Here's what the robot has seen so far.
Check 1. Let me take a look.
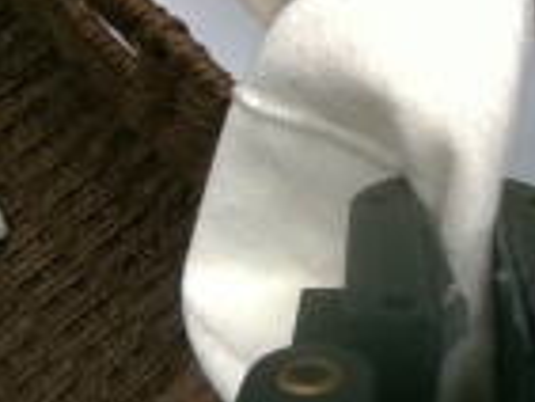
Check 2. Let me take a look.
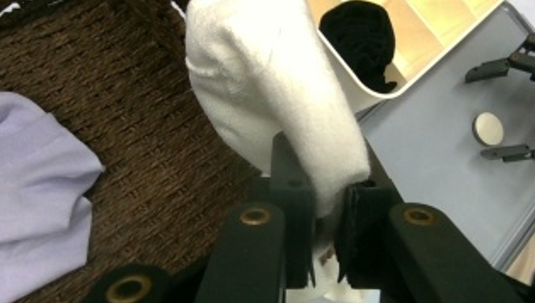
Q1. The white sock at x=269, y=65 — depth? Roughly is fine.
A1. The camera is 3 inches from the white sock at x=269, y=65.

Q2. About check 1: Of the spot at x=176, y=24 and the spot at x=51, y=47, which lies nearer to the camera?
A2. That's the spot at x=176, y=24.

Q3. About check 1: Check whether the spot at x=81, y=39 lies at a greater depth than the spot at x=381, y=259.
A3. yes

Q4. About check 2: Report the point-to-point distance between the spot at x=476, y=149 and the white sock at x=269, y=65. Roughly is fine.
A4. 14 inches

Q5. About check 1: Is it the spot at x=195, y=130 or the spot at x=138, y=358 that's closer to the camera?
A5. The nearer one is the spot at x=195, y=130.

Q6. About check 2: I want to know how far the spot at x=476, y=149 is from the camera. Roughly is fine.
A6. Estimated at 14 inches.

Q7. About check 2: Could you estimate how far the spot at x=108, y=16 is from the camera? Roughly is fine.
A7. 11 inches, roughly.

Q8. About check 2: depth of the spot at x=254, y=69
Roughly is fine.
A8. Its depth is about 3 inches.

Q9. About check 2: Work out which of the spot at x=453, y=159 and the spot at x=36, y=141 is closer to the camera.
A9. The spot at x=36, y=141 sits closer.

